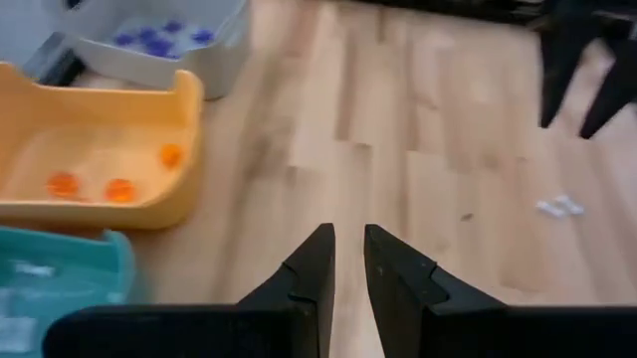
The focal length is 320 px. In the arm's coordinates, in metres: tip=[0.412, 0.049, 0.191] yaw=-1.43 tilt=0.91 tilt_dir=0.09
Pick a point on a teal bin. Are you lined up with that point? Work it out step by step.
Teal bin: pixel (67, 273)
Going straight down, the gripper lands at: (319, 325)
Offset right in the image ≈ -0.214 m
Offset up in the image ≈ 0.036 m
Image right, in the arm's axes = (cos(yaw), sin(yaw)) = (cos(-1.43), sin(-1.43)) = (0.140, -0.990)
Image up, in the arm's axes = (-sin(yaw), cos(yaw)) = (0.990, 0.140)
Move = offset right × image right + offset up × image up = -0.214 × (0.140, -0.990) + 0.036 × (0.990, 0.140) = (0.006, 0.217) m
Goal = tip + move = (0.412, 0.049) + (0.006, 0.217) = (0.418, 0.266) m
Length of the move = √(0.006² + 0.217²) = 0.217 m
Lined up (within 0.02 m)? 0.217 ≥ 0.02, so no
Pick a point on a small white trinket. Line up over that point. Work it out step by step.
Small white trinket: pixel (542, 205)
Going straight down, the gripper lands at: (319, 325)
Offset right in the image ≈ 0.243 m
Offset up in the image ≈ 0.121 m
Image right, in the arm's axes = (cos(yaw), sin(yaw)) = (cos(-1.43), sin(-1.43)) = (0.140, -0.990)
Image up, in the arm's axes = (-sin(yaw), cos(yaw)) = (0.990, 0.140)
Move = offset right × image right + offset up × image up = 0.243 × (0.140, -0.990) + 0.121 × (0.990, 0.140) = (0.154, -0.224) m
Goal = tip + move = (0.412, 0.049) + (0.154, -0.224) = (0.566, -0.175) m
Length of the move = √(0.154² + (-0.224)²) = 0.272 m
Lined up before moving (within 0.02 m)? 0.272 ≥ 0.02, so no
